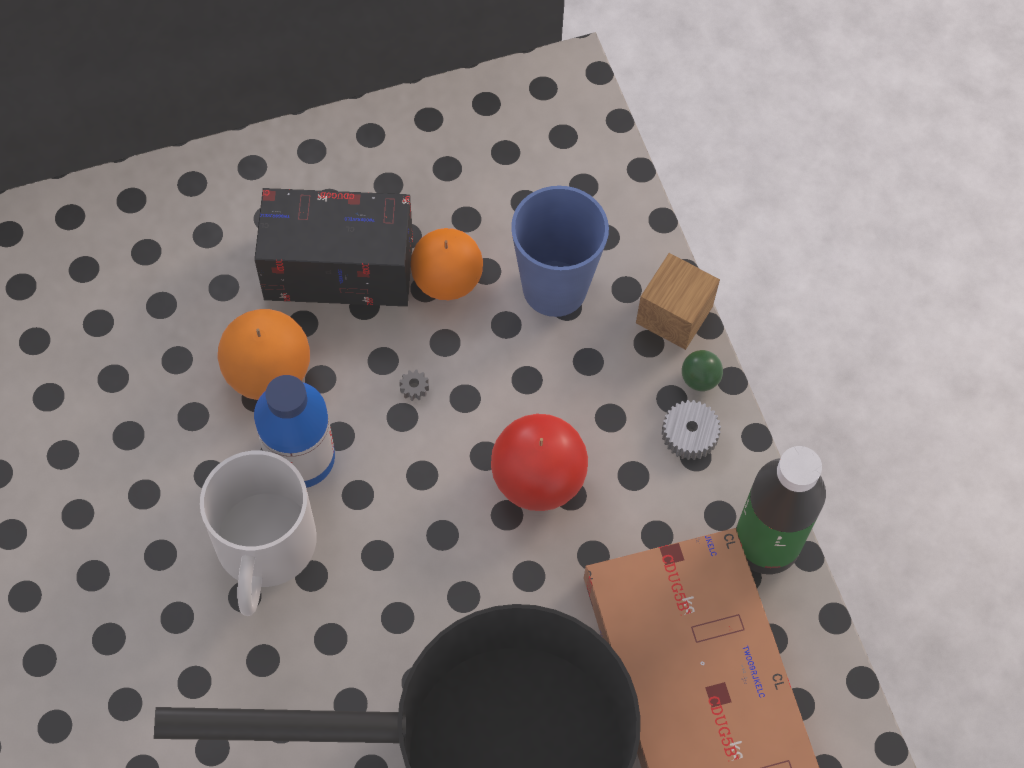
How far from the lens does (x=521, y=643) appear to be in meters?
1.320

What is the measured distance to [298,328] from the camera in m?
1.390

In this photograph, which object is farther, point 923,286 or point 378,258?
point 923,286

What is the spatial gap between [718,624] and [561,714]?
0.137 m

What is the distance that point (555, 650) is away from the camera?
131.8 cm

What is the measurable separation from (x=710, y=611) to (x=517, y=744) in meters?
0.177

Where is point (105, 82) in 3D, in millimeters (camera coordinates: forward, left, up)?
(1580, 370, 274)

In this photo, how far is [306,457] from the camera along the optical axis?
1335 mm

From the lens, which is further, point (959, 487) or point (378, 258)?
point (959, 487)

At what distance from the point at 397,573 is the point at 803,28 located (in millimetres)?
1517

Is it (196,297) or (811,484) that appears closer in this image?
(811,484)

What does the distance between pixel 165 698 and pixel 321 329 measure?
1.082 ft

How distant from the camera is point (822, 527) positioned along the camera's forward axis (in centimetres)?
226.9

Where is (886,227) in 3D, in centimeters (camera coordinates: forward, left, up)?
(246.3, -53.1, 22.2)

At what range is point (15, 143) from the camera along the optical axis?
1616mm

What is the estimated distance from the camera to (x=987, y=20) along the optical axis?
2620 millimetres

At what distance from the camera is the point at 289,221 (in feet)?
4.622
